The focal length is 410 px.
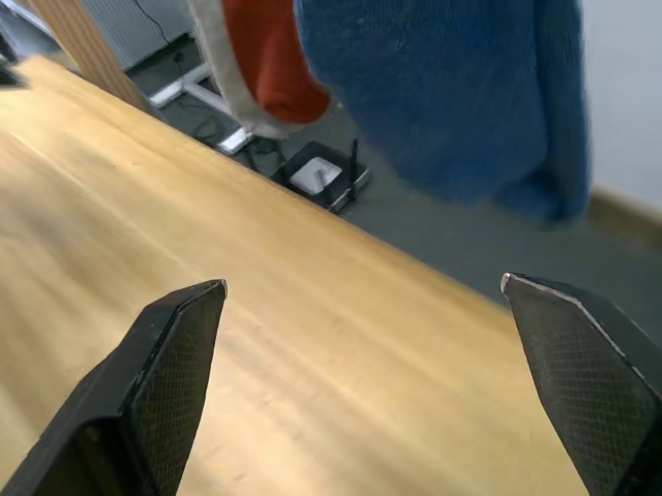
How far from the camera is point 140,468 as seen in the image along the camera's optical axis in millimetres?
61

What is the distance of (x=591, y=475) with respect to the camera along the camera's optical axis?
0.230 feet

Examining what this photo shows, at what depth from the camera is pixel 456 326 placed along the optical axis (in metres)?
0.261

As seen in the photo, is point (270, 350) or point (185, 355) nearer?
point (185, 355)

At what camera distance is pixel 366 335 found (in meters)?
0.268

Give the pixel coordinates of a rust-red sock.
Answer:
(272, 61)

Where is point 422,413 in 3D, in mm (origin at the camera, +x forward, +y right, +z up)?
(238, 54, -100)

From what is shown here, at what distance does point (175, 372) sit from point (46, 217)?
0.387 m

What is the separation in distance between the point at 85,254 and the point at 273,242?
0.167 metres

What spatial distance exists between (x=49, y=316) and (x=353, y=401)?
0.248m

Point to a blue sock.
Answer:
(456, 92)

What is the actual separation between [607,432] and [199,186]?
0.349 m

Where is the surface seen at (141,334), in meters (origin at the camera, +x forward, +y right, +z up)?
(0.070, -0.033, -0.016)

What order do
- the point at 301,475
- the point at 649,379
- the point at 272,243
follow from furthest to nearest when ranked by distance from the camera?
the point at 272,243 → the point at 301,475 → the point at 649,379

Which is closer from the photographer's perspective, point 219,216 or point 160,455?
point 160,455

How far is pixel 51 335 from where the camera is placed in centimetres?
30.3

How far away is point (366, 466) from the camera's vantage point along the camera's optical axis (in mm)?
226

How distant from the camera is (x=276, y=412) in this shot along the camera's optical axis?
0.812 feet

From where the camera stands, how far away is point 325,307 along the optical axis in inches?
11.14
